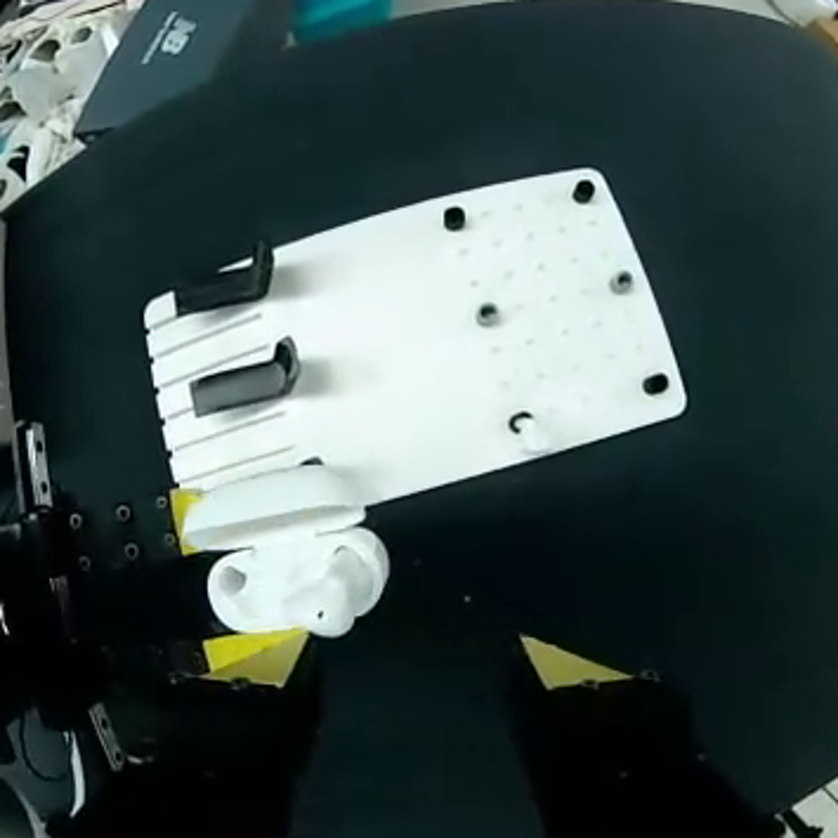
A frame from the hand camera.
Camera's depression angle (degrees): 84
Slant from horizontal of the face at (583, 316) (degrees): 0
